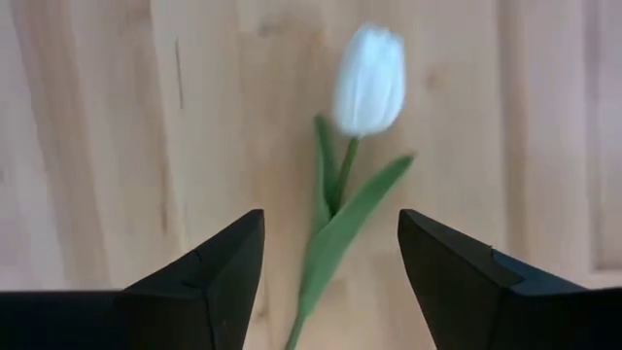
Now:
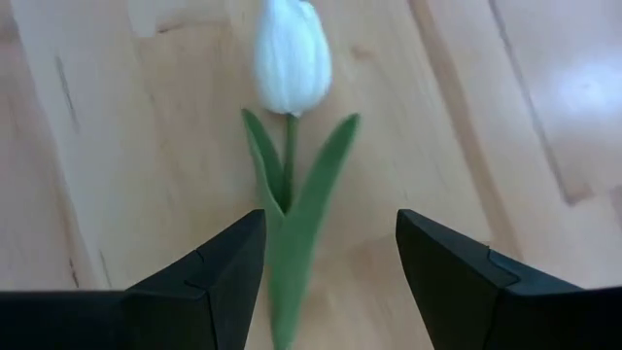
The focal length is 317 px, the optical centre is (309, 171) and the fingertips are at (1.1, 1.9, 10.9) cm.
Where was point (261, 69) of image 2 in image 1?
[340, 95]
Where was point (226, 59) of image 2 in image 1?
[313, 66]
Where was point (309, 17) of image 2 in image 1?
[394, 59]
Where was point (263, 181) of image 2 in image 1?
[319, 185]
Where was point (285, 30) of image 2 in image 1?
[369, 69]
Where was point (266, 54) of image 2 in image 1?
[348, 84]
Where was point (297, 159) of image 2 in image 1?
[352, 172]
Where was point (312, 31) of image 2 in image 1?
[393, 73]
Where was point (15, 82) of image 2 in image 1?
[143, 56]
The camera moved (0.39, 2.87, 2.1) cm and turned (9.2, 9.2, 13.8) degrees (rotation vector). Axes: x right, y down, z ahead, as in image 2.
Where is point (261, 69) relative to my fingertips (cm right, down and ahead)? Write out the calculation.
In image 1: (340, 95)
Lens distortion: small
Corrected for the turn = (340, 95) rotated by (-9.2, -9.2, -13.8) degrees = (277, 148)
Shift in y = 148 - 69 = 79 px
Pixels from centre = 148 - 171 = -23 px
Depth = (focal length * move down - pixels from centre * move ahead) / shift = (317 * 2.87 - (-23) * 2.1) / 79 = (909.79 - (-48.3)) / 79 = 958.09 / 79 = 12.1 cm
Right of the camera = (x - centre x) * depth / focal length = (261 - 309) * 12.1 / 317 = -1.8 cm
Down from the camera = (y - centre y) * depth / focal length = (69 - 171) * 12.1 / 317 = -3.9 cm
From the fingertips = (right, down, depth) - fingertips = (-1.8, -3.9, 12.1) - (1.1, 1.9, 10.9) = (-2.9, -5.8, 1.2) cm
Between the fingers? no
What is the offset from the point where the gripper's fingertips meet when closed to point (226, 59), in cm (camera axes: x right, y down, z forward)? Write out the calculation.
In image 1: (313, 66)
Lens distortion: small
Corrected for the turn = (313, 66) rotated by (-9.2, -9.2, -13.8) degrees = (244, 127)
Shift in y = 127 - 59 = 68 px
Pixels from centre = 127 - 171 = -44 px
Depth = (focal length * move down - pixels from centre * move ahead) / shift = (317 * 2.87 - (-44) * 2.1) / 68 = (909.79 - (-92.4)) / 68 = 1002.19 / 68 = 14.7 cm
Right of the camera = (x - centre x) * depth / focal length = (226 - 309) * 14.7 / 317 = -3.8 cm
Down from the camera = (y - centre y) * depth / focal length = (59 - 171) * 14.7 / 317 = -5.2 cm
From the fingertips = (right, down, depth) - fingertips = (-3.8, -5.2, 14.7) - (1.1, 1.9, 10.9) = (-4.9, -7.1, 3.8) cm
Between the fingers? no
